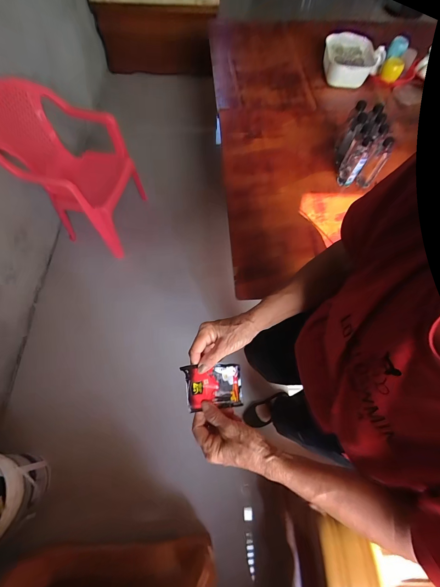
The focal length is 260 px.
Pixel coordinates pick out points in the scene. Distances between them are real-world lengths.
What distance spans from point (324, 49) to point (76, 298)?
1.84 metres

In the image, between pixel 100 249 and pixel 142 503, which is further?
pixel 100 249

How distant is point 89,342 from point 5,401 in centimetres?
44.7

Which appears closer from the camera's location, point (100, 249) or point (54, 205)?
point (54, 205)

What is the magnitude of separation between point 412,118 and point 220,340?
145.2 centimetres

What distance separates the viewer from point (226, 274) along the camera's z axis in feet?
5.93

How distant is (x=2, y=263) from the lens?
1125 millimetres

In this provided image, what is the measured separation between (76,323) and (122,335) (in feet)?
0.91

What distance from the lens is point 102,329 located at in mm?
1586

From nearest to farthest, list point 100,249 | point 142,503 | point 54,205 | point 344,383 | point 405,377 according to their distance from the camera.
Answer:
point 405,377 < point 344,383 < point 142,503 < point 54,205 < point 100,249

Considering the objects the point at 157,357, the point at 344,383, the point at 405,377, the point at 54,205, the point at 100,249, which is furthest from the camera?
the point at 157,357

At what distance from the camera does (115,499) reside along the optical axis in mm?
1059

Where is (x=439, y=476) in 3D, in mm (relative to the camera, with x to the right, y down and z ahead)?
(184, 153, 221)

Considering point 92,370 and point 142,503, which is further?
point 92,370

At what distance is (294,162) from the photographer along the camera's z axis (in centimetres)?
106.1

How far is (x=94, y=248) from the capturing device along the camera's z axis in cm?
145.0

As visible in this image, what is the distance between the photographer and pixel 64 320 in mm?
1440

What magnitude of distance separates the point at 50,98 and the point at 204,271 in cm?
109.1

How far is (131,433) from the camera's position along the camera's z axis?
1521 mm

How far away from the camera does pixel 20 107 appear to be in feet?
3.33

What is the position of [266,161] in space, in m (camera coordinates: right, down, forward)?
(0.181, -0.514, 1.027)

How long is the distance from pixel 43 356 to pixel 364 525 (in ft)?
5.02

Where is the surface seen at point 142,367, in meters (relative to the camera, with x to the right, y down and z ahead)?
(-0.499, 0.476, 1.691)
